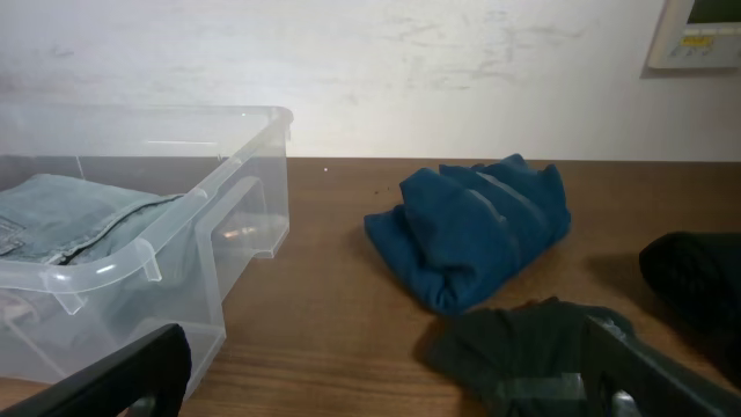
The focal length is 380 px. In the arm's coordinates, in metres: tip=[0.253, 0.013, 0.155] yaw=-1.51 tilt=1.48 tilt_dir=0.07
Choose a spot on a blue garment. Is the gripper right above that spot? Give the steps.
Blue garment: at (482, 214)
Going straight down, the gripper lands: below the picture
Offset right in the picture ≈ 0.089 m
Offset up in the picture ≈ 0.198 m
Picture right, in the arm's axes = (cos(yaw), sin(yaw)) = (cos(-1.51), sin(-1.51)) = (0.061, -0.998)
Picture up, in the arm's axes = (-sin(yaw), cos(yaw)) = (0.998, 0.061)
Move = offset right · picture right + offset up · picture up = 0.089 · (0.061, -0.998) + 0.198 · (0.998, 0.061) = (0.203, -0.077) m
Target = tip + move = (0.253, 0.013) + (0.203, -0.077) = (0.456, -0.064) m
Length of the move = √(0.203² + (-0.077)²) = 0.217 m
Lined up (within 0.02 m)? 0.217 ≥ 0.02, so no
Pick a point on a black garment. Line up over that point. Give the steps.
Black garment: at (500, 348)
Going straight down, the gripper lands: below the picture
Offset right in the picture ≈ 0.087 m
Offset up in the picture ≈ 0.109 m
Picture right, in the arm's axes = (cos(yaw), sin(yaw)) = (cos(-1.51), sin(-1.51)) = (0.061, -0.998)
Picture up, in the arm's axes = (-sin(yaw), cos(yaw)) = (0.998, 0.061)
Move = offset right · picture right + offset up · picture up = 0.087 · (0.061, -0.998) + 0.109 · (0.998, 0.061) = (0.114, -0.080) m
Target = tip + move = (0.253, 0.013) + (0.114, -0.080) = (0.367, -0.067) m
Length of the move = √(0.114² + (-0.080)²) = 0.139 m
Already lined up (within 0.02 m)? 0.139 ≥ 0.02, so no
